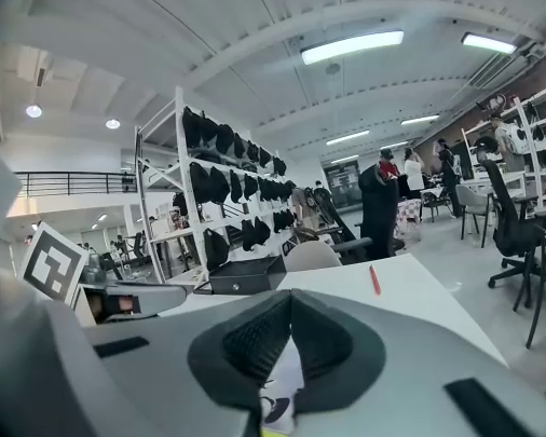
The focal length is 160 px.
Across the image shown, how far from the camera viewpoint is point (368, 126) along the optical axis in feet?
11.923

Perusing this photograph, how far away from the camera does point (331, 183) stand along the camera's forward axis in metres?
4.073

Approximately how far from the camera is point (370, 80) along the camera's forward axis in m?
1.988

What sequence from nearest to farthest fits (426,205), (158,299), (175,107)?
(158,299) < (175,107) < (426,205)

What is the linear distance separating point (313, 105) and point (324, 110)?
0.240 meters

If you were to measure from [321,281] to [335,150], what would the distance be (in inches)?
175.81

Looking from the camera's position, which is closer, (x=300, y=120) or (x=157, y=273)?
(x=157, y=273)

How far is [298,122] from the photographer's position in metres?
3.034

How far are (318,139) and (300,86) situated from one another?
2111mm

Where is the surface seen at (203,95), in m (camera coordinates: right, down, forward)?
(-1.051, -1.758, 1.940)

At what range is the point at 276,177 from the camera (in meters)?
2.416

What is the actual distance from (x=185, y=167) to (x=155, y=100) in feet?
6.823

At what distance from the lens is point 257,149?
170.7 centimetres

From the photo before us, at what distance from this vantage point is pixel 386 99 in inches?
96.67

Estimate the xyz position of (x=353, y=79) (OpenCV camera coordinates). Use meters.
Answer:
(1.298, -2.346, 1.993)

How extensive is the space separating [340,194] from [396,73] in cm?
296.2

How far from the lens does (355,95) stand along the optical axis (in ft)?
7.890

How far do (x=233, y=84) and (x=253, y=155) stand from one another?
1.264m

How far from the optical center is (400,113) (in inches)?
117.86

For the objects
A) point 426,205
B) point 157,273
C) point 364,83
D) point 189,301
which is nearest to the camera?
point 189,301

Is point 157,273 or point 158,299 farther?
point 157,273

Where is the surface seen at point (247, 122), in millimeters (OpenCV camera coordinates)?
(-543, -1923, 2980)
